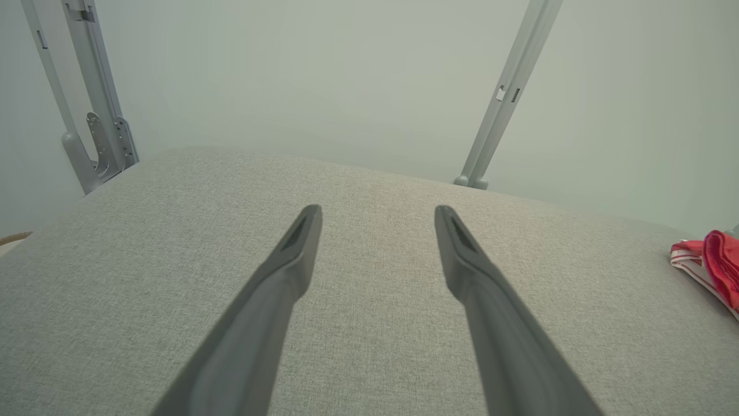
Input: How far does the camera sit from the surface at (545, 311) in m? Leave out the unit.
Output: 0.28
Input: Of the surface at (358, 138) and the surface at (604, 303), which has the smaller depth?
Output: surface at (604, 303)
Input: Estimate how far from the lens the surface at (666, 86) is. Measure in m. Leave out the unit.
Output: 0.59
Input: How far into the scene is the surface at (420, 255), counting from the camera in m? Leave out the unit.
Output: 0.32
